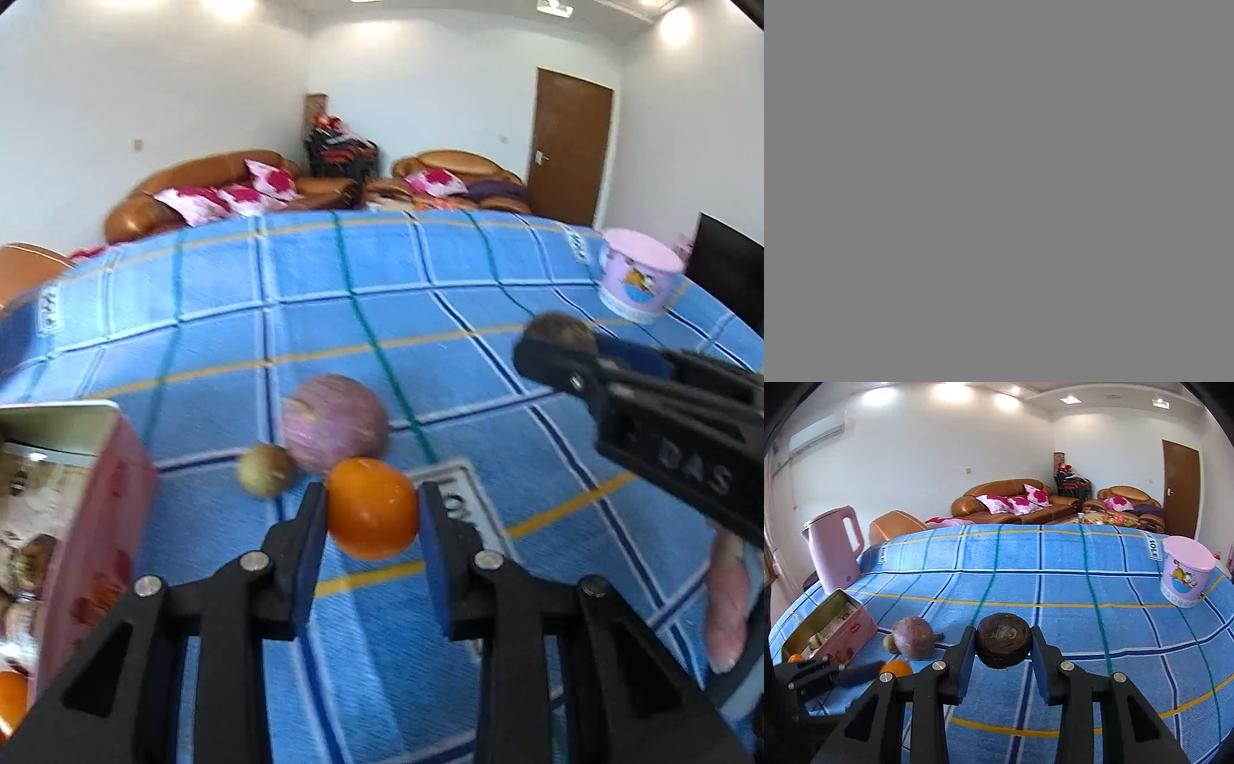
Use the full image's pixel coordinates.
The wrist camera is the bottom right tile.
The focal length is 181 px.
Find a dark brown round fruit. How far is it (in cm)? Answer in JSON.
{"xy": [1004, 640], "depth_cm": 10.5}
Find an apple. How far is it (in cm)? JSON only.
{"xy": [915, 637], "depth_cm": 15.7}
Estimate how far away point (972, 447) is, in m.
2.174
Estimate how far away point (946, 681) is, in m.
0.071
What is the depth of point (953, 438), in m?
1.911
